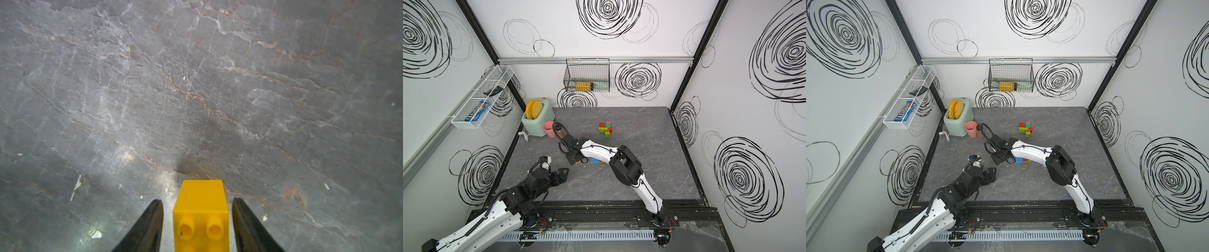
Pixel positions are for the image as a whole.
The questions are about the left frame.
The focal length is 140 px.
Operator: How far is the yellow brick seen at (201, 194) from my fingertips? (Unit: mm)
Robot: 8 mm
